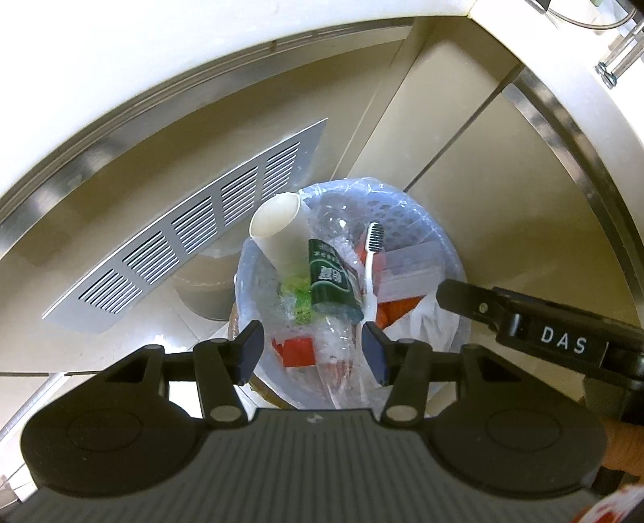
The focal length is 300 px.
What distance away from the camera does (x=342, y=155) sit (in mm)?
315

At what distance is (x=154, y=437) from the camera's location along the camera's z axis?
0.169 feet

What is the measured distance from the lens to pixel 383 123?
30.9 cm

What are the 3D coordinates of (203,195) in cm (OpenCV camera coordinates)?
(-6.8, -3.8, 17.6)

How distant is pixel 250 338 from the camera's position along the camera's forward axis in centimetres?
11.8

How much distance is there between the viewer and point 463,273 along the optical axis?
1.064 feet

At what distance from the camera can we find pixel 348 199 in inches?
13.14

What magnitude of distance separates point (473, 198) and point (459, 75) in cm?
13.1

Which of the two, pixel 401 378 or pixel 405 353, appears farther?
pixel 405 353

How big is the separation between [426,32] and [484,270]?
0.272m

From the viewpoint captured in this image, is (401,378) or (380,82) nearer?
(401,378)

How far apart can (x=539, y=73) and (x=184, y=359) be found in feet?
0.865

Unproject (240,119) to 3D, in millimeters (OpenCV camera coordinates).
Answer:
(-38, -72, 144)

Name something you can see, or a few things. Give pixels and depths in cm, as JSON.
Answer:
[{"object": "bin", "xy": [451, 258], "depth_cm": 32.8}]

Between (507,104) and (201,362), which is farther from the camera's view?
(507,104)

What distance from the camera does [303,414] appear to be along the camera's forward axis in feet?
0.211

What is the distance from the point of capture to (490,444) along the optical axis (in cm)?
4.7
